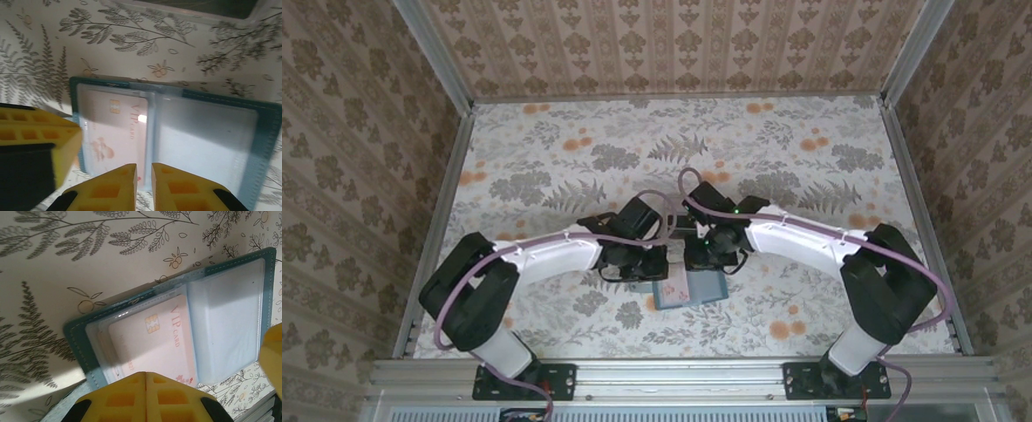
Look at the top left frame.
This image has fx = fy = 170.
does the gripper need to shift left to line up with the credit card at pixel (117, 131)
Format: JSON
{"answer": true}
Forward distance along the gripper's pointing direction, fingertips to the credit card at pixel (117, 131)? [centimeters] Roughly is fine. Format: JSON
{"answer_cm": 5}
